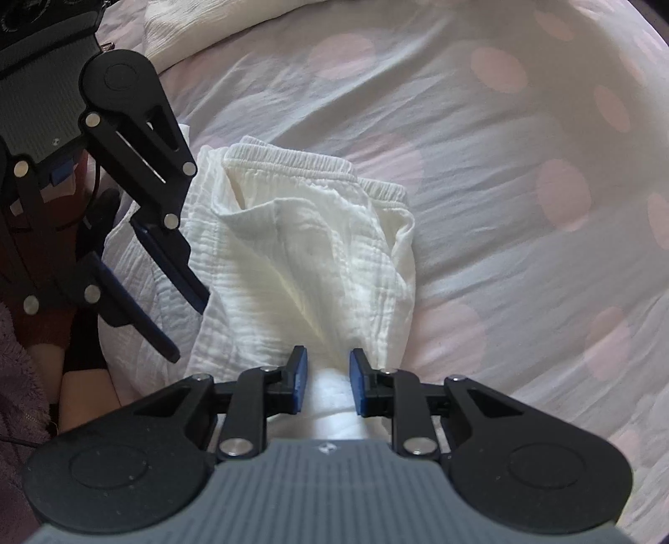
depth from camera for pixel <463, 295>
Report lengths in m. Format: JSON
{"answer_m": 0.218}
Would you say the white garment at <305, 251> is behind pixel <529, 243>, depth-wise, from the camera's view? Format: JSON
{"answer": false}
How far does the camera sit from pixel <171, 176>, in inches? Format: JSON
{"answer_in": 4.6}
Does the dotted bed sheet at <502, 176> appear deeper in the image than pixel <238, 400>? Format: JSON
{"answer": true}
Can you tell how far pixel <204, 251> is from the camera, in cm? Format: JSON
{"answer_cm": 16.4}
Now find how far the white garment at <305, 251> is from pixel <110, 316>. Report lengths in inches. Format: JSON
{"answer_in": 3.8}
